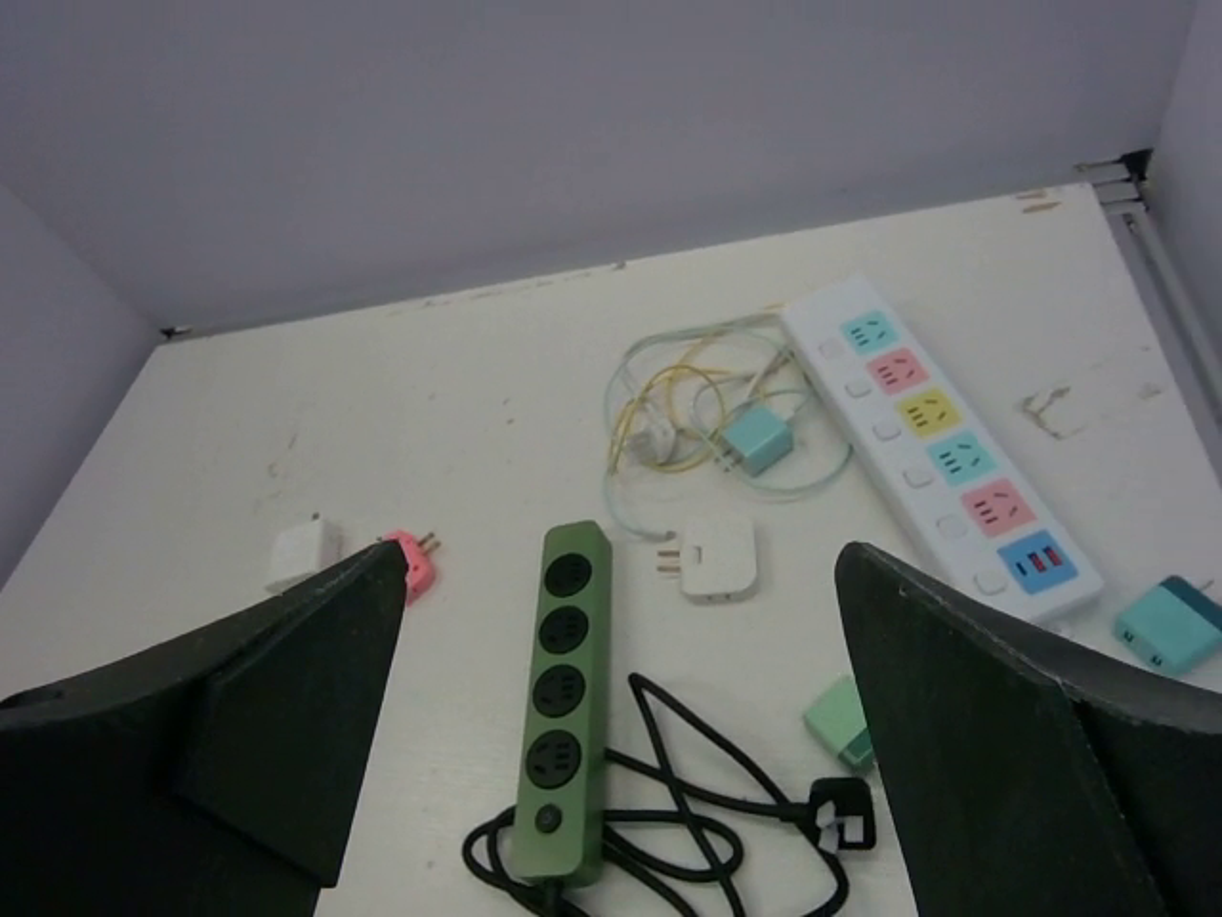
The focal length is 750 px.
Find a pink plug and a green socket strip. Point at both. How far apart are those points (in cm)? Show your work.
Pink plug: at (422, 574), depth: about 61.1 cm
Green socket strip: at (558, 822), depth: about 43.2 cm
Difference in the image plane: about 17.4 cm
Depth difference = 61.1 - 43.2 = 17.9 cm
Total distance = sqrt(difference in the image plane^2 + depth difference^2) = sqrt(17.4^2 + 17.9^2) = 25.0 cm
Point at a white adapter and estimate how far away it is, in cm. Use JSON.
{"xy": [715, 562], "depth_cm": 53.7}
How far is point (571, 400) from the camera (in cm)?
69.5
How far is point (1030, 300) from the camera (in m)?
0.608
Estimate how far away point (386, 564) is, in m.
0.138
